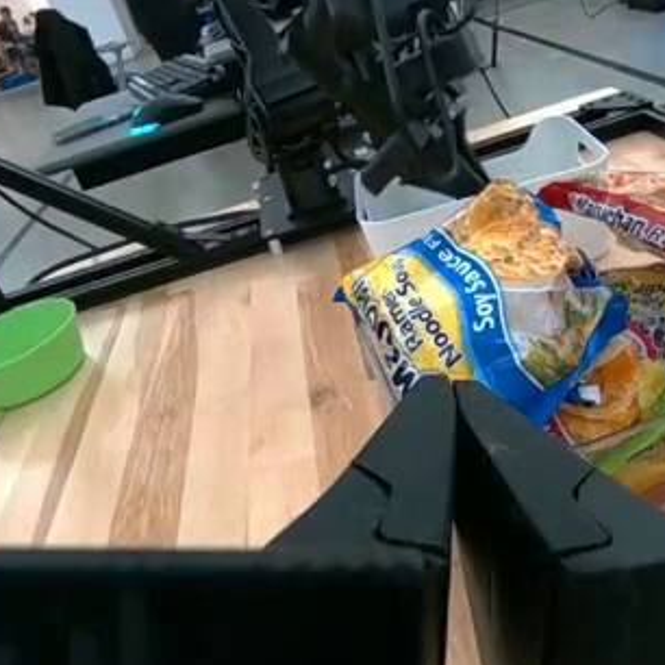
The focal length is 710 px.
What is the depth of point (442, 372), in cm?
28.6
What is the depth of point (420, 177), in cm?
55.5
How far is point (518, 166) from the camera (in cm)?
64.2
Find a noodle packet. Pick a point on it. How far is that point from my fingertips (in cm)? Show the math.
Where the fingertips would meet: at (456, 410), depth ≈ 10.9 cm
Noodle packet: at (485, 307), depth ≈ 28.8 cm
Forward = object depth - fingertip depth = 28.8 - 10.9 = 17.9 cm
Right of the fingertips ≈ 2.9 cm
Down from the fingertips ≈ -1.1 cm
Distance = sqrt(forward^2 + right^2 + down^2) = sqrt(17.9^2 + 2.9^2 + (-1.1)^2) = 18.2 cm
